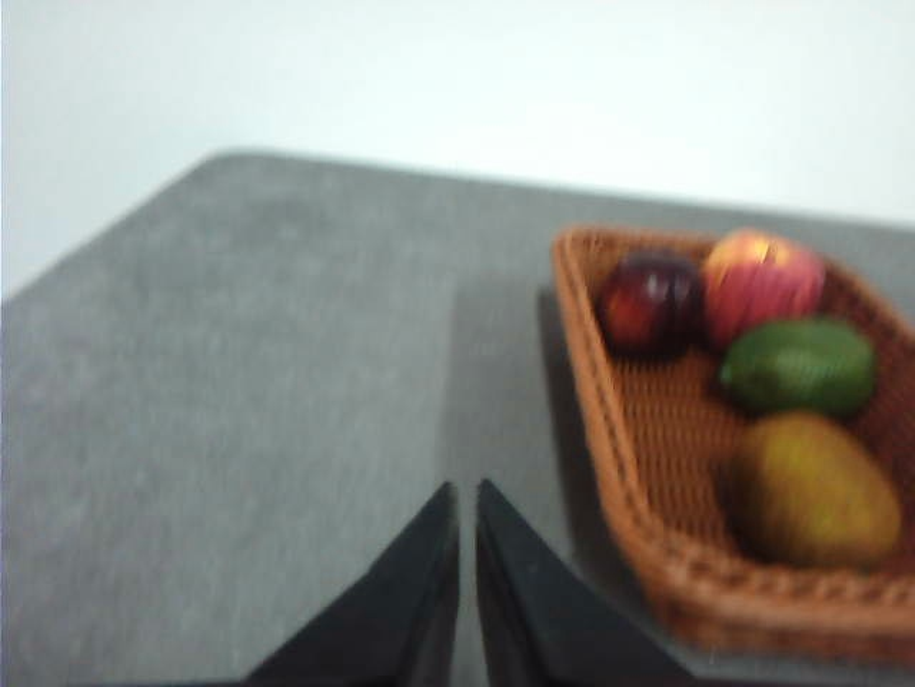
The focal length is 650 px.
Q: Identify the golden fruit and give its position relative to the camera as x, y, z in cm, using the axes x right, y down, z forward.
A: (12.8, 5.5, 24.4)
